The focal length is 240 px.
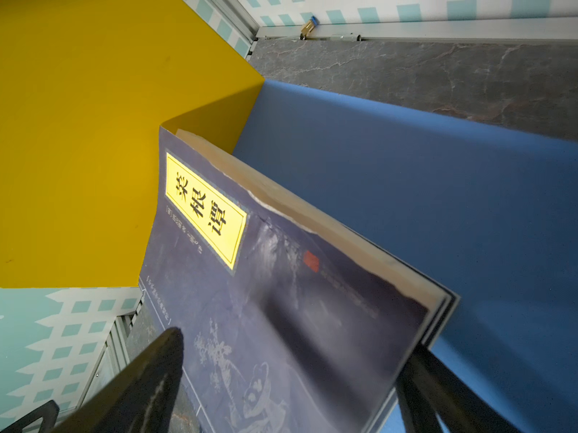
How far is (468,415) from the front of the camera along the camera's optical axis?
2.25 inches

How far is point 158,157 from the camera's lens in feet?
0.577

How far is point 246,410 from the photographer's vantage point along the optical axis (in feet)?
0.389

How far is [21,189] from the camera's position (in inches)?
5.33

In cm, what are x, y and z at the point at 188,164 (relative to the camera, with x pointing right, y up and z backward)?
(-6.4, 3.1, -15.0)

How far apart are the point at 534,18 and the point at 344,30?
22.4 cm

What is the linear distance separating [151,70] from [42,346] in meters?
0.698

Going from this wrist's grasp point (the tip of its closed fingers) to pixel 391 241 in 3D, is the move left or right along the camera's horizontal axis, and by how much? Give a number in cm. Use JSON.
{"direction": "right", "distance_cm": 5.4}

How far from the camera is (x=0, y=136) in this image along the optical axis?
4.78 inches

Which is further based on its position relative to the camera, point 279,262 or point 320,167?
point 320,167

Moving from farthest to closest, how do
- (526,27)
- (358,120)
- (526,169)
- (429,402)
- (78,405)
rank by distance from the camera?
(78,405)
(526,27)
(358,120)
(526,169)
(429,402)

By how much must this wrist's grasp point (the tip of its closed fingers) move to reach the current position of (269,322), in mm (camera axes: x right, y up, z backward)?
(-6, 3, -13)

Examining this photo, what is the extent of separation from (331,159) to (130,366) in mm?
132

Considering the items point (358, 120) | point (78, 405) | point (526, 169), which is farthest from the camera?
point (78, 405)

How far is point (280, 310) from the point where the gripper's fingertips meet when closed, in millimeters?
13

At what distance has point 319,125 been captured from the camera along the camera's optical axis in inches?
6.40

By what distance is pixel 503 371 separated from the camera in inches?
3.64

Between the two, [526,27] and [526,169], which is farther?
[526,27]

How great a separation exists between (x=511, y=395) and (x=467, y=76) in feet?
0.874

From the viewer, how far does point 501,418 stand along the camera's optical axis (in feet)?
0.178

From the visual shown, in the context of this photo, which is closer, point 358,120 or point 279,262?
point 279,262

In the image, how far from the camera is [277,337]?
10.6 centimetres

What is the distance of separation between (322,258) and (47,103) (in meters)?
0.165

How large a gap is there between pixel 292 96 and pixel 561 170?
153mm

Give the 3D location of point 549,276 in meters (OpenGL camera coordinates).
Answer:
(0.093, -0.020, -0.089)

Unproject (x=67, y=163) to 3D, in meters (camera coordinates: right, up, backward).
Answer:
(-0.134, 0.030, -0.144)

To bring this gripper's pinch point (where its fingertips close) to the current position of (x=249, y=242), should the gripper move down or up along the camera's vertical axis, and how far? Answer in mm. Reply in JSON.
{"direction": "up", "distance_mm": 36}
